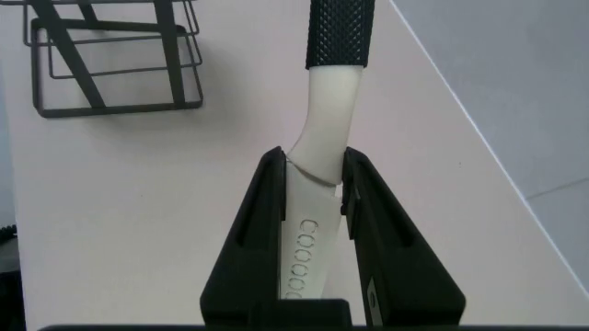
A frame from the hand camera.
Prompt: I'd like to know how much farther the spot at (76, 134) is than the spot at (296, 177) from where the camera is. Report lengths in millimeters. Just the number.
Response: 130

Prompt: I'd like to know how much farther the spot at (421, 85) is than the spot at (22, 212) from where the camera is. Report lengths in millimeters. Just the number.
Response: 186

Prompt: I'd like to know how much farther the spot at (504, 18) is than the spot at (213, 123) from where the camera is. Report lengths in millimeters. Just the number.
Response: 111

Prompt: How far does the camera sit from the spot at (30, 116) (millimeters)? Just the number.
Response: 241

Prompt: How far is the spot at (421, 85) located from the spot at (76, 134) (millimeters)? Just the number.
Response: 391

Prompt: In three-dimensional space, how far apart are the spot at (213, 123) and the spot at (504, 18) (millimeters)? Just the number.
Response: 406

